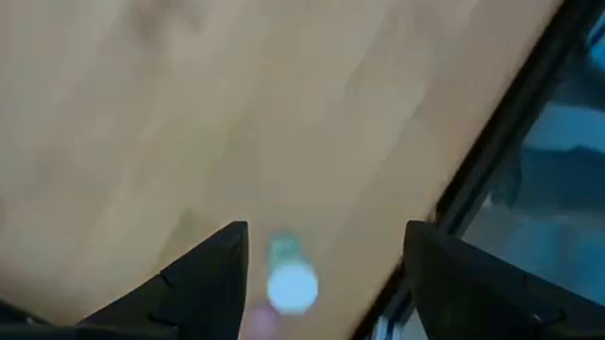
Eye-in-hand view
Input: Distance from camera: which is greater, the surface at (341, 151) or the surface at (66, 335)? Format: JSON
Output: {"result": "surface at (341, 151)"}
Input: Let me know the depth of the surface at (254, 62). I need it in centimeters. Format: JSON
Output: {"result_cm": 26}
Input: How far back from the lens is the surface at (451, 185)? I need it in centimeters. Format: JSON
Output: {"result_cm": 29}
Input: depth of the surface at (101, 250)
I need it in centimeters. Format: JSON
Output: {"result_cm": 26}
Input: Tell me if the surface at (124, 173) is beyond 15cm from the camera. Format: JSON
Output: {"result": true}
Input: What's the depth to the surface at (5, 255)? I need it in centimeters. Format: JSON
Output: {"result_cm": 26}
